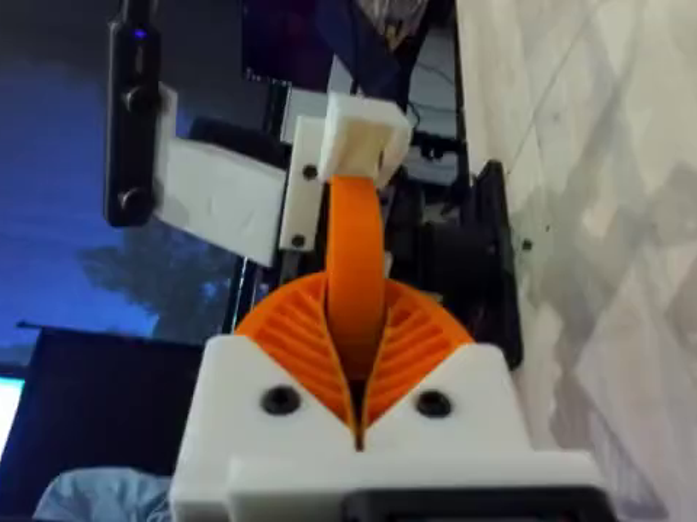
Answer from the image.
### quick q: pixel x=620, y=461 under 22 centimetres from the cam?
no

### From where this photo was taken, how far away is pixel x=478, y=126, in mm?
576 millimetres

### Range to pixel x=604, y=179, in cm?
33.7 centimetres

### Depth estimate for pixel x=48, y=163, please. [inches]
100.4 inches

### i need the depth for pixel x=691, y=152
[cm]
26.8 centimetres

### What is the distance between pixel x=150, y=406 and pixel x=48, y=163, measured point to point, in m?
1.418 metres

